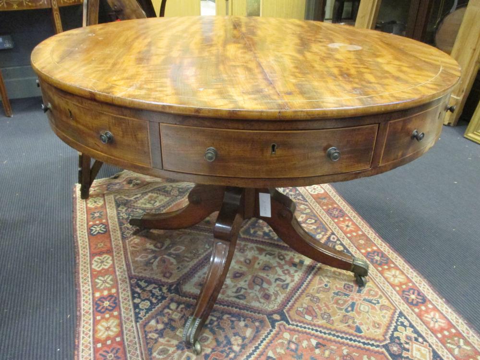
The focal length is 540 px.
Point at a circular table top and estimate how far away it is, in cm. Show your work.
Pixel: (244, 68)
Edge pixels: (31, 59), (457, 74)
Apparent span = sqrt((457 - 31)^2 + (74 - 59)^2) = 426 px
Real span: about 97.4 cm
Distance from the camera = focal length * real span / apparent span = 540 * 97.4 / 426 = 123.5 cm
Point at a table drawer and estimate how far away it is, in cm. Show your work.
Pixel: (265, 150)
Edge pixels: (162, 150), (373, 149)
Apparent span = sqrt((373 - 162)^2 + (150 - 149)^2) = 211 px
Real span: about 42.4 cm
Distance from the camera = focal length * real span / apparent span = 540 * 42.4 / 211 = 108.5 cm
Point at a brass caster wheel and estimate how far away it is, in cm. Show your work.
Pixel: (360, 271)
Edge pixels: (357, 258), (362, 286)
Apparent span = sqrt((362 - 357)^2 + (286 - 258)^2) = 28 px
Real span: about 8.8 cm
Distance from the camera = focal length * real span / apparent span = 540 * 8.8 / 28 = 169.7 cm
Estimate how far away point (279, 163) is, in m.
1.080
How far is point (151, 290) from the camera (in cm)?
162.4
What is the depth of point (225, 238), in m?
1.477
